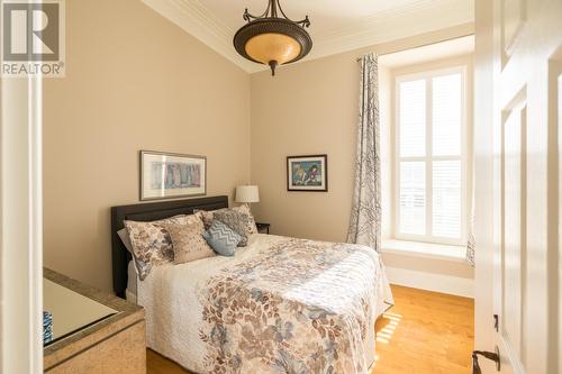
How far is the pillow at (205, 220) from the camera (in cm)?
293.6
